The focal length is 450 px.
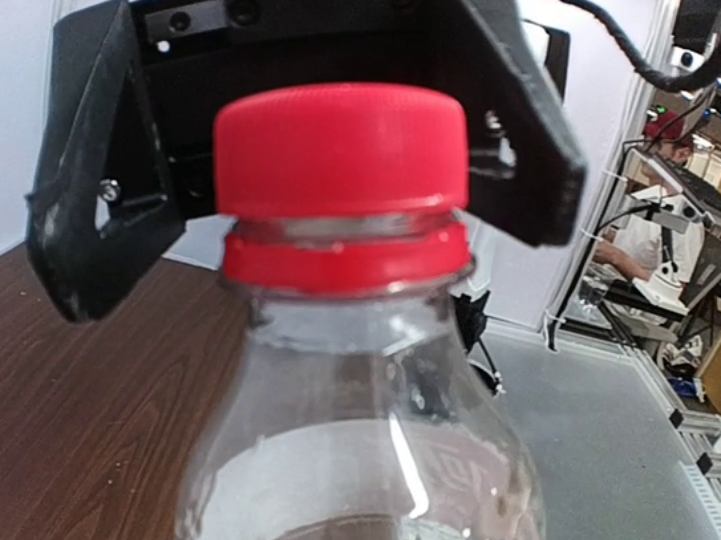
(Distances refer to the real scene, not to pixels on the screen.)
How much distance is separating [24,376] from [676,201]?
1.071 metres

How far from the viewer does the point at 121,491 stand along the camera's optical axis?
1.089ft

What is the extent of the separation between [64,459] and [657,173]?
0.857 meters

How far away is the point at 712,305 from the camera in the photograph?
3.183 m

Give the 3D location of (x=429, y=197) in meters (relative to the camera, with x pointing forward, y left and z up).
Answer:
(0.053, -0.008, 0.009)

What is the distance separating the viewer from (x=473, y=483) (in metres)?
0.055

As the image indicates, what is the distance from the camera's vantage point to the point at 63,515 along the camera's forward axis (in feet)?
0.939

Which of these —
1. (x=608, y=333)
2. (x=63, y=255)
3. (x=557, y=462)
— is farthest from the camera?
(x=608, y=333)

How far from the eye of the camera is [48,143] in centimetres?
5.5

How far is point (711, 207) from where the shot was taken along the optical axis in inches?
21.83

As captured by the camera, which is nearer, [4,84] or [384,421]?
[384,421]

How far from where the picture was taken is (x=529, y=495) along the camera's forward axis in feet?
0.198

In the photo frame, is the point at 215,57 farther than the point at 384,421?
Yes

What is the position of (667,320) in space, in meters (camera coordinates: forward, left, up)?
(1.124, -0.924, -0.140)

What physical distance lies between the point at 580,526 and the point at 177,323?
579 millimetres

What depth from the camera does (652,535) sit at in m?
0.392

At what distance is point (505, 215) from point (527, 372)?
66.9 cm

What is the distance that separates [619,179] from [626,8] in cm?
29.7

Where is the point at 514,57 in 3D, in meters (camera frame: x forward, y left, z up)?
(0.065, -0.025, 0.035)

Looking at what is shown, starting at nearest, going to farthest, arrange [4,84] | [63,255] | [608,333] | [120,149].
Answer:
[63,255]
[120,149]
[4,84]
[608,333]

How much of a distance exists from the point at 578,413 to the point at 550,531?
0.813 ft

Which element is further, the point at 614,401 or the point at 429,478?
the point at 614,401

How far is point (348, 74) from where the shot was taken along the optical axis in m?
0.114
